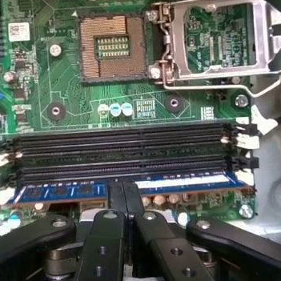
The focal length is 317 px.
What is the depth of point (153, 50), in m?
0.199
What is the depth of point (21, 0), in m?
0.197
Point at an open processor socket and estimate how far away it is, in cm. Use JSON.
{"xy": [112, 46], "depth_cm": 19.9}
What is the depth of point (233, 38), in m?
0.200
